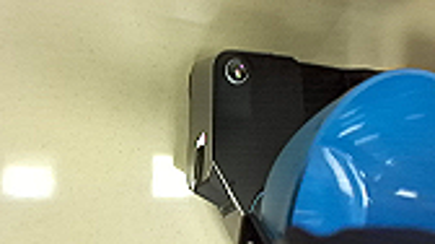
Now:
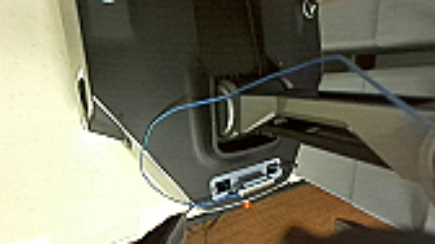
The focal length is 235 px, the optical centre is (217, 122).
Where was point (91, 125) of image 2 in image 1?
[198, 188]
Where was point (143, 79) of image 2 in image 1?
[255, 150]
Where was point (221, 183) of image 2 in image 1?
out of view
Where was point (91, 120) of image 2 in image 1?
[203, 183]
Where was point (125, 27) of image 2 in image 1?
[245, 104]
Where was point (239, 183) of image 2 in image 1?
out of view
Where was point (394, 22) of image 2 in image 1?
out of view
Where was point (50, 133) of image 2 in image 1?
[151, 186]
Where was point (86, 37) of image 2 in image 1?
[215, 111]
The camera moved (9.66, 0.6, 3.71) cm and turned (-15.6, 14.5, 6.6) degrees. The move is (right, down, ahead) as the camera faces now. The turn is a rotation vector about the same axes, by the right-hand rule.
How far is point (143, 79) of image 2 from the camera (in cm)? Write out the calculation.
Match in image 1: (255, 150)
Lens distortion: small
With the camera's turn undone = (255, 150) rotated by (15.6, -14.5, -6.6) degrees = (194, 84)
Shift in x = 194 - 143 = 51 px
Pixels from centre = 194 - 217 = -23 px
Depth = (focal length * move right - pixels from centre * move ahead) / shift = (235 * 9.66 - (-23) * 3.71) / 51 = (2270.1 - (-85.33)) / 51 = 2355.43 / 51 = 46.2 cm
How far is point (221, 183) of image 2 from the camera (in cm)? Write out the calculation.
Match in image 1: out of view, so can't triangulate
Depth by eye ~ 55.1 cm
